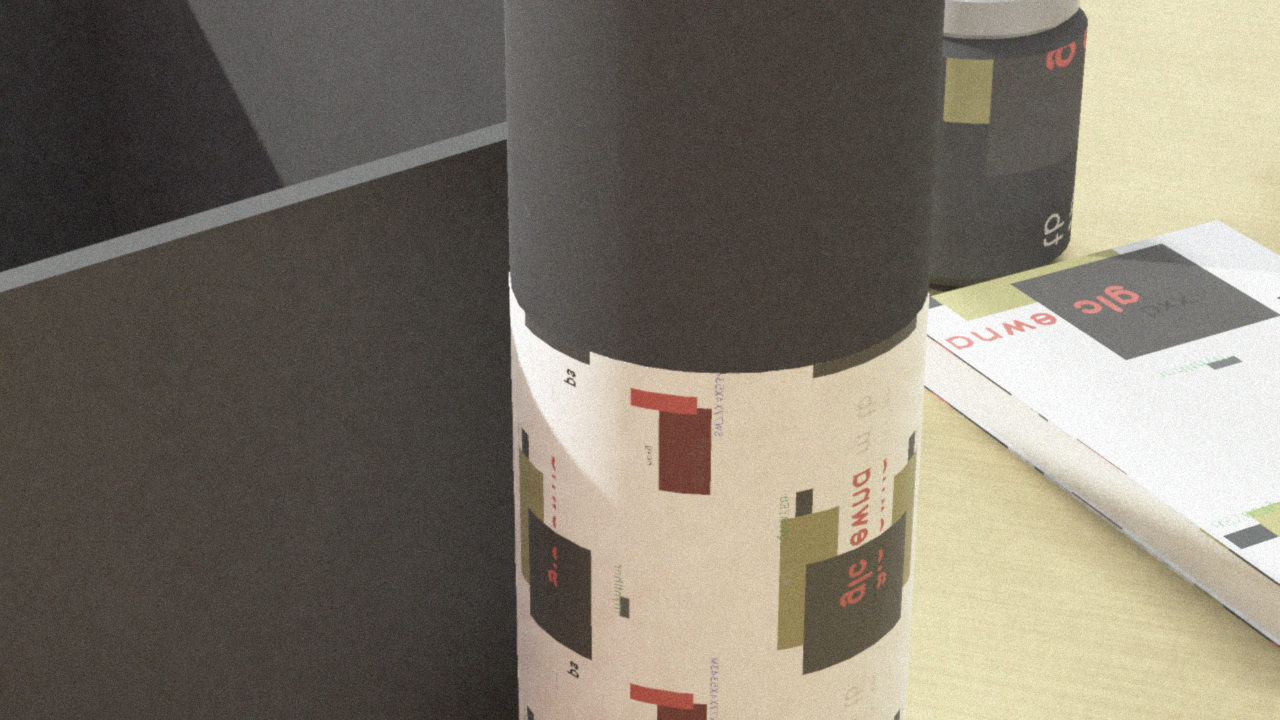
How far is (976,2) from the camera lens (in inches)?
34.97

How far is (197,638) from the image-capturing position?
2.033ft

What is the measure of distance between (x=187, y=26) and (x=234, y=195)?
5.2cm

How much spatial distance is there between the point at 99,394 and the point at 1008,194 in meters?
0.413

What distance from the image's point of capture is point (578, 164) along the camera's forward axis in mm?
548

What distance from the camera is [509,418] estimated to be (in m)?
0.654

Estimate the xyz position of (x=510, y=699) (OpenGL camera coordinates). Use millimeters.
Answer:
(-31, -82, -689)

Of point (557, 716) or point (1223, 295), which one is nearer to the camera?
point (557, 716)

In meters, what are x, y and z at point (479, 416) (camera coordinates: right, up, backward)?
(-0.037, -0.013, -0.647)

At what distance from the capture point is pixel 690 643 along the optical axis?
588 millimetres

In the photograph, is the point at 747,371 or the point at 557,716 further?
the point at 557,716

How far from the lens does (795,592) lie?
585 mm

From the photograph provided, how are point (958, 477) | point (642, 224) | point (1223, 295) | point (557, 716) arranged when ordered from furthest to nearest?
point (1223, 295) → point (958, 477) → point (557, 716) → point (642, 224)

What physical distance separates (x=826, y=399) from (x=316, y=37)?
0.266 metres

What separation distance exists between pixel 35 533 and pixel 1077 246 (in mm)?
476

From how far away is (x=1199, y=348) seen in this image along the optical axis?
0.859 metres

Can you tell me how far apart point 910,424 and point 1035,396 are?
9.77 inches

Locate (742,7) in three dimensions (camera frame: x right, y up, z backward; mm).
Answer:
(19, 65, -522)

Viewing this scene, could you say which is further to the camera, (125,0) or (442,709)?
(125,0)

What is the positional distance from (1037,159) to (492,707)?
1.047 feet

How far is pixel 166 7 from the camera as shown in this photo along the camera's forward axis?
0.846 meters

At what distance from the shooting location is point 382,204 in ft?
1.990

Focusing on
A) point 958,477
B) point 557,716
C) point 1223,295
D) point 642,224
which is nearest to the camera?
point 642,224
